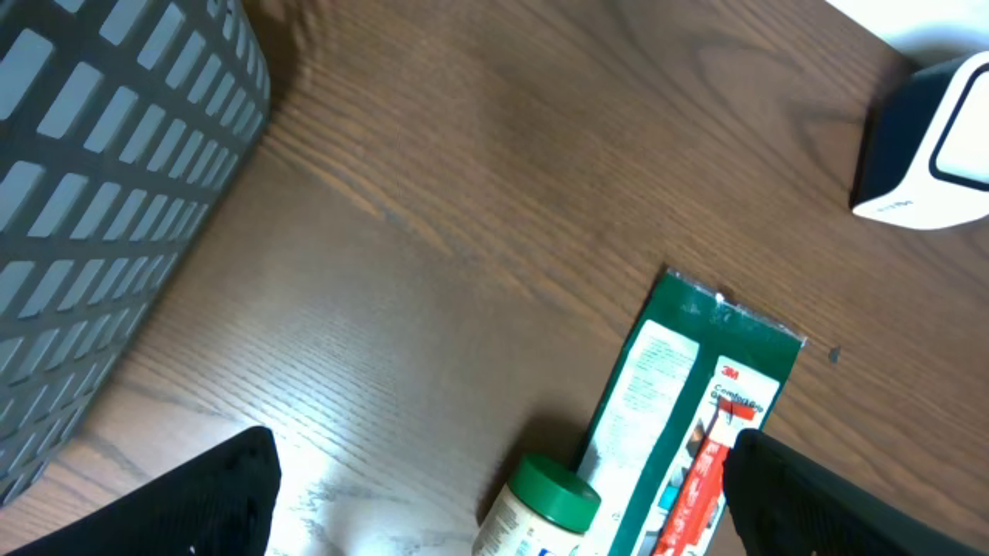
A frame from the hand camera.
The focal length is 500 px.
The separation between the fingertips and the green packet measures 36 cm.
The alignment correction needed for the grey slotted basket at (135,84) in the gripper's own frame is 14 cm left and 6 cm up.
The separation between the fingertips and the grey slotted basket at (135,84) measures 20 cm.
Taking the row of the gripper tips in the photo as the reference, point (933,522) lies below it.
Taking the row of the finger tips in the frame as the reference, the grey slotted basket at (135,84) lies above it.
